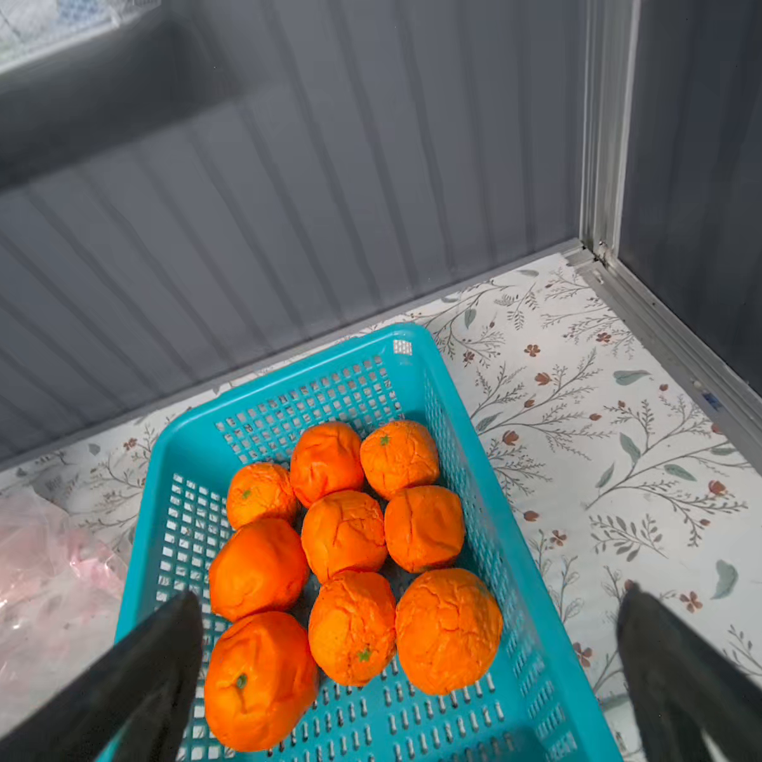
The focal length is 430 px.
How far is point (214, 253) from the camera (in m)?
0.514
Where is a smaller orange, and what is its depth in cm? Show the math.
Location: (344, 522)
Edges: (302, 545), (383, 524)
Size in the image = √((383 - 302)² + (545 - 524)²) = 84 px
Real size ≈ 6.4 cm
Distance = focal length × real size / size in the image = 430 × 6.4 / 84 = 32.8 cm
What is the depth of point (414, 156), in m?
0.499
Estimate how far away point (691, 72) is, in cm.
36.3
